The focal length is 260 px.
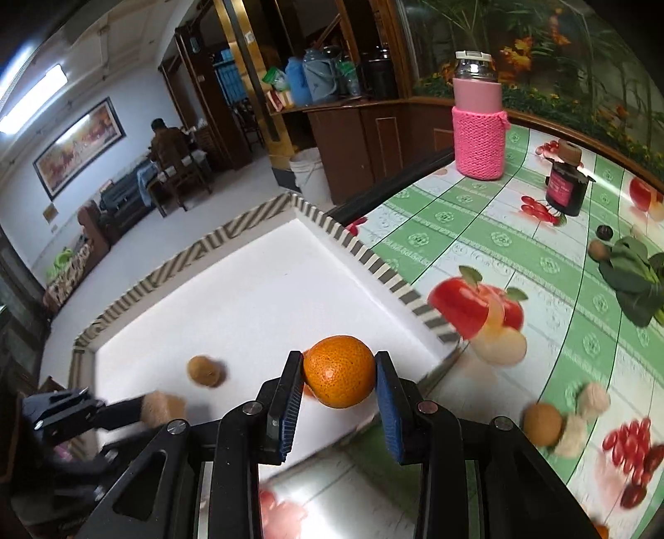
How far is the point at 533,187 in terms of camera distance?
0.865 ft

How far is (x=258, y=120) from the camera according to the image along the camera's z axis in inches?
68.47

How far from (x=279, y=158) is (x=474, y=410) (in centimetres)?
226.7

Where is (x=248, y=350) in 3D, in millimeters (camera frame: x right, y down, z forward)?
(-66, 43, 187)

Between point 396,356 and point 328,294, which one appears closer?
point 396,356

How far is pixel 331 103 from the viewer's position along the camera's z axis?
43.78 inches

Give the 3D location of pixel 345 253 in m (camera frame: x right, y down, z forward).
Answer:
(0.009, -0.035, 0.213)

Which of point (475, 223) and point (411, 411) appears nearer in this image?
point (411, 411)

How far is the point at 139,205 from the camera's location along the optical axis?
300.1 cm

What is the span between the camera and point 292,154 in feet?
5.895

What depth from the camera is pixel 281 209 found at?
261 millimetres

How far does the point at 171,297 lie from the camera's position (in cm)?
23.8

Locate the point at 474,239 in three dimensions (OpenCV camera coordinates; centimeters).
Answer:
(13.9, -5.5, 22.2)

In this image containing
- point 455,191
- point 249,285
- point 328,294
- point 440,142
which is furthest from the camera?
point 440,142

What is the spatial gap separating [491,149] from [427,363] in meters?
0.294

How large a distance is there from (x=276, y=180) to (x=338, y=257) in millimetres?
2486

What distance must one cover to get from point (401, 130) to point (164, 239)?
2.451 metres

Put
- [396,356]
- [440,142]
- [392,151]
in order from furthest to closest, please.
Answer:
[392,151]
[440,142]
[396,356]

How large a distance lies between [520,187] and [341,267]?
0.293 m

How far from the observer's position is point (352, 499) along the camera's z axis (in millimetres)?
113

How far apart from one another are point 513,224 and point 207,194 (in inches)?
129.36

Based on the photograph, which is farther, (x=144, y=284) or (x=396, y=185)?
(x=396, y=185)

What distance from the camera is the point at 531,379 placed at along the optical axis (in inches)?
5.10
